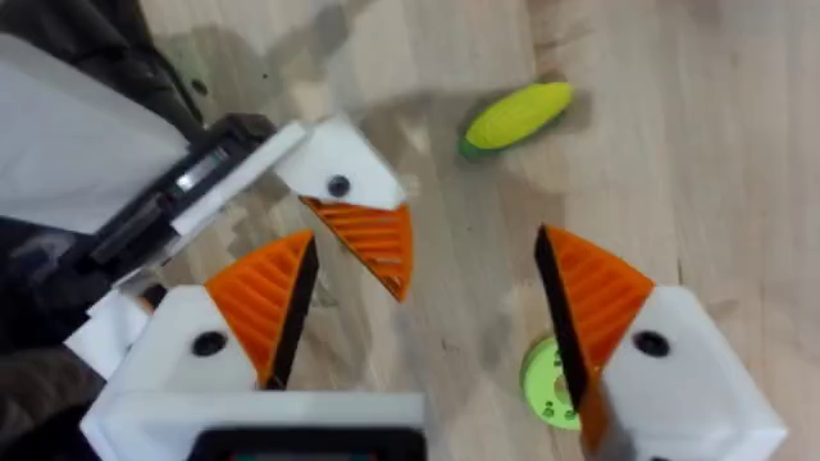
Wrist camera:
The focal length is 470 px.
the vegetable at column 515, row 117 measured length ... 9.5 centimeters
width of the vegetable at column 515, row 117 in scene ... 3.5 centimeters
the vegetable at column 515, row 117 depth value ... 34.5 centimeters
